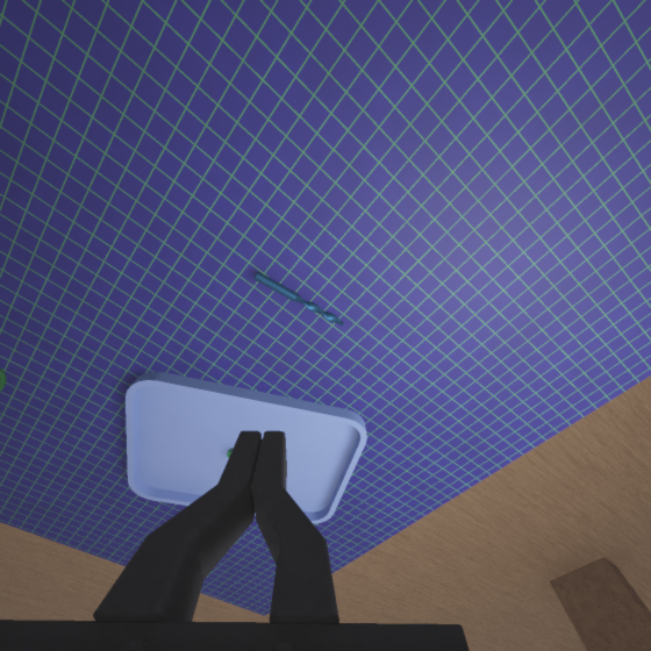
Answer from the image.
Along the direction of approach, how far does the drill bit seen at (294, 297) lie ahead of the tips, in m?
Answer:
about 0.188 metres
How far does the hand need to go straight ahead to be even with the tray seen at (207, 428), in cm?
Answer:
about 19.5 centimetres
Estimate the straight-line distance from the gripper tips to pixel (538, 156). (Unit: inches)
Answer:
about 12.1 inches
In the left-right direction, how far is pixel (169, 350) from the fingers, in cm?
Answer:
left by 14.5 centimetres
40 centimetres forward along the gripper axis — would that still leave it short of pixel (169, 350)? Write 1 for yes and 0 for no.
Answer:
0
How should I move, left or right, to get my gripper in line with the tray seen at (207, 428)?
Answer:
left
